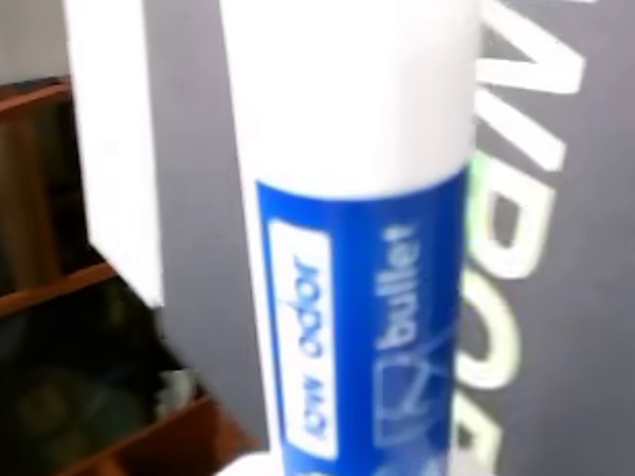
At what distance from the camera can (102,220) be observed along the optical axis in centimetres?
42.8

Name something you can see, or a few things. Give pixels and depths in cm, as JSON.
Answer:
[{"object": "blue marker", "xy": [350, 160], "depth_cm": 7.3}]

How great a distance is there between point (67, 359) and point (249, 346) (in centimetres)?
191.4

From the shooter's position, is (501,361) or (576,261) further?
(501,361)

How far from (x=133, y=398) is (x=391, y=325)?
2230 millimetres

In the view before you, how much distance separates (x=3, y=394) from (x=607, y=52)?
2.16m

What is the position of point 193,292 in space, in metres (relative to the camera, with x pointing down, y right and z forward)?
(0.026, -0.059, 0.359)

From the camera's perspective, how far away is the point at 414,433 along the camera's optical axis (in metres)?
0.09

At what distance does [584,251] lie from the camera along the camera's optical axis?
0.17m

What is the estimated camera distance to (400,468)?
0.316 feet

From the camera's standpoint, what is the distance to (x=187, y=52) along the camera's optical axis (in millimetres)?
290

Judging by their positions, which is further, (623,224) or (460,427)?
(460,427)

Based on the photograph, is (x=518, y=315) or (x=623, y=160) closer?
(x=623, y=160)

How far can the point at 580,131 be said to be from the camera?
158mm

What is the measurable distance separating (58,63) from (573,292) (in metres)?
0.63

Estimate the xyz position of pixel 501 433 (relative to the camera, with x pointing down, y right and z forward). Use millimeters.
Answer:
(57, 54, 216)

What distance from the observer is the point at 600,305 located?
0.17 metres

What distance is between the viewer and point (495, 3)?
0.539 feet
